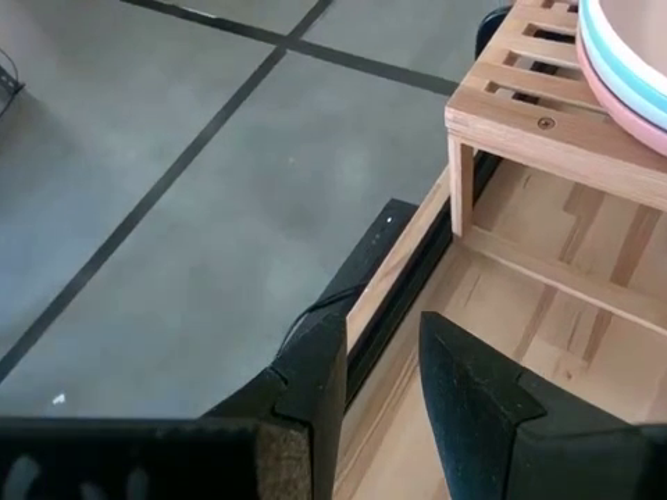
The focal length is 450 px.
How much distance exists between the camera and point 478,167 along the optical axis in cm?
41.6

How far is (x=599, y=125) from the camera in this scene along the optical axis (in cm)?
22.9

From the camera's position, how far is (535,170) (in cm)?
41.8

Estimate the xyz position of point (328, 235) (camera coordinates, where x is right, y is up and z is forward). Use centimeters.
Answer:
(-1.5, 4.7, 148.3)

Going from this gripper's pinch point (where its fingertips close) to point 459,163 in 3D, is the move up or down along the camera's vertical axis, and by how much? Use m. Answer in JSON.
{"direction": "up", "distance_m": 0.078}

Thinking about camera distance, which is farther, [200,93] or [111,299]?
[200,93]

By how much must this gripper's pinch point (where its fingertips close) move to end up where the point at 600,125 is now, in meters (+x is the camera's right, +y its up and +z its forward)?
(0.125, 0.085, 0.119)

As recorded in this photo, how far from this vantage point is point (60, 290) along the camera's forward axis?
1.683 m

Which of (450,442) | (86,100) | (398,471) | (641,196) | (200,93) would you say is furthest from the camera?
(86,100)

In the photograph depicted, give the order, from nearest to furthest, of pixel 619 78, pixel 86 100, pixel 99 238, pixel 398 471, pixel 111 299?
1. pixel 619 78
2. pixel 398 471
3. pixel 111 299
4. pixel 99 238
5. pixel 86 100

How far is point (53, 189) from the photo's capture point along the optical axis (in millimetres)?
1970

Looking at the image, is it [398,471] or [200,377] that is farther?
[200,377]

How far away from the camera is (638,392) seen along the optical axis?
31.2 cm

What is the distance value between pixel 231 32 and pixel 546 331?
2.236m

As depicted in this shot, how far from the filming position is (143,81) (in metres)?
2.174

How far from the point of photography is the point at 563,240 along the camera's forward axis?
378mm

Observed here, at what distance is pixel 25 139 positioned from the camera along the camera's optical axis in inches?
86.53

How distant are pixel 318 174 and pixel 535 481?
1593mm

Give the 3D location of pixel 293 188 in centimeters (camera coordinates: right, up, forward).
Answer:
(-14.1, 22.0, 161.6)

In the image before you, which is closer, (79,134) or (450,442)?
(450,442)

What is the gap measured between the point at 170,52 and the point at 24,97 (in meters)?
0.840

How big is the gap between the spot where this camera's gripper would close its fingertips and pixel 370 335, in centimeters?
26.5

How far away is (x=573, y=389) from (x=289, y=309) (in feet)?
3.652

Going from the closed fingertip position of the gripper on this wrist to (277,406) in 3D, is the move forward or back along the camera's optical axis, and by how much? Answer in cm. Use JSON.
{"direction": "back", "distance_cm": 4.7}

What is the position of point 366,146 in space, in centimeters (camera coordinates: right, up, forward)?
(11.8, 37.2, 162.1)

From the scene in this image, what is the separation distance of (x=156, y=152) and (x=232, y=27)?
77.3 cm

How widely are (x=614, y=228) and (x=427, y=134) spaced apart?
50.16 inches
